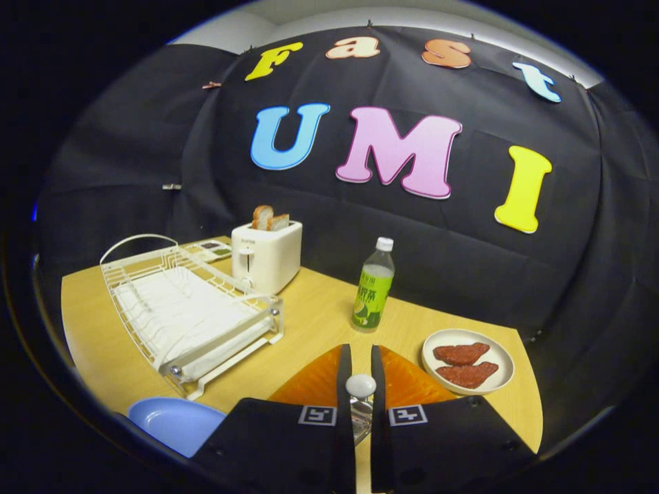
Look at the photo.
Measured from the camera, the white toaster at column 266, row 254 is 460 millimeters away.
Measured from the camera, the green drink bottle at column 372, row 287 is 388 millimeters away.
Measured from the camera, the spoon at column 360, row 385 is 84 millimeters away.
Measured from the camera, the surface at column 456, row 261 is 584 millimeters away.
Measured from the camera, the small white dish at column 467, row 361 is 298 millimeters away.
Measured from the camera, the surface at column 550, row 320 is 475 millimeters away.
